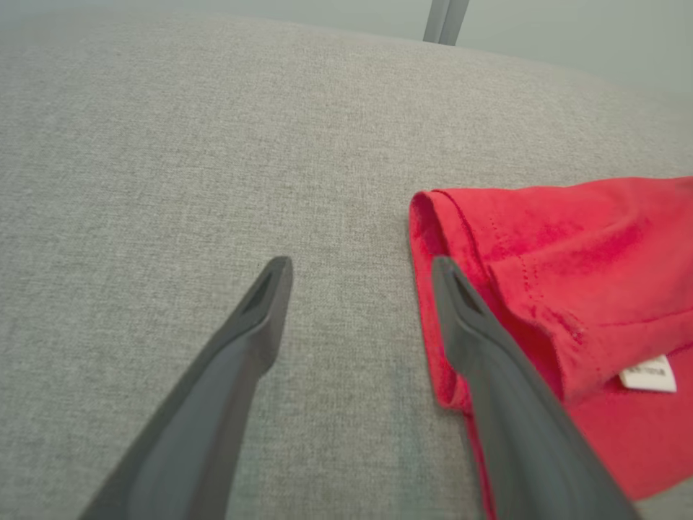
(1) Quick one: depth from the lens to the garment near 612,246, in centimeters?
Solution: roughly 15 cm
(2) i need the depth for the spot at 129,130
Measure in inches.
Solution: roughly 8 in
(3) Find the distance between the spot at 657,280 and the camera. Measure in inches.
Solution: roughly 5 in
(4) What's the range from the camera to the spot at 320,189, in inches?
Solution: roughly 7 in
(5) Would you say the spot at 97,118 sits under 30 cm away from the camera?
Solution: yes
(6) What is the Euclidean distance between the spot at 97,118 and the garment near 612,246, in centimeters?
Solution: roughly 28 cm
